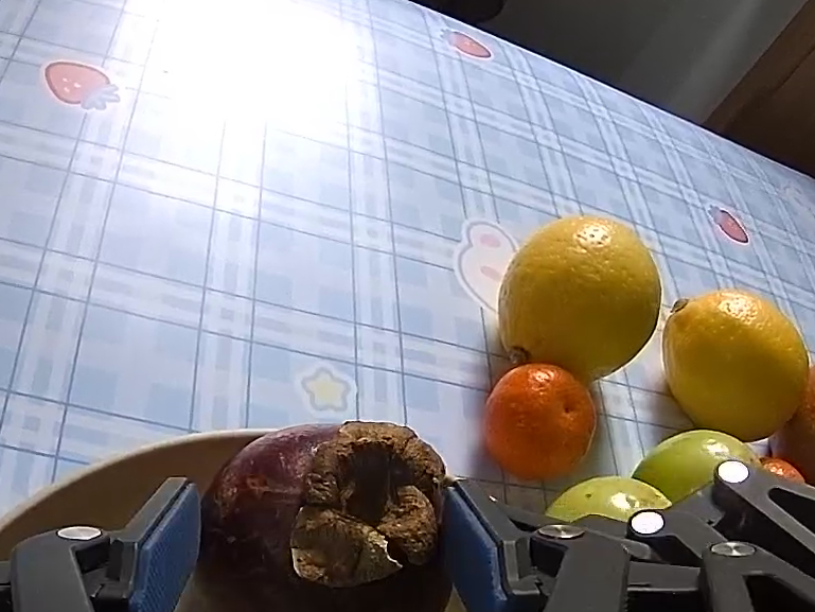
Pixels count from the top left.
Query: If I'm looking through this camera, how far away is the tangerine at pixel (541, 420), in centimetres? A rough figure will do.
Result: 23 cm.
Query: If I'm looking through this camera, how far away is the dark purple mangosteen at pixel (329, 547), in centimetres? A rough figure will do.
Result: 14 cm.
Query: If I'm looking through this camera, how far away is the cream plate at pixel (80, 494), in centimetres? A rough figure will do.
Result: 16 cm.
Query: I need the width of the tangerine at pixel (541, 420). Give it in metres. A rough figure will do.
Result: 0.04 m.
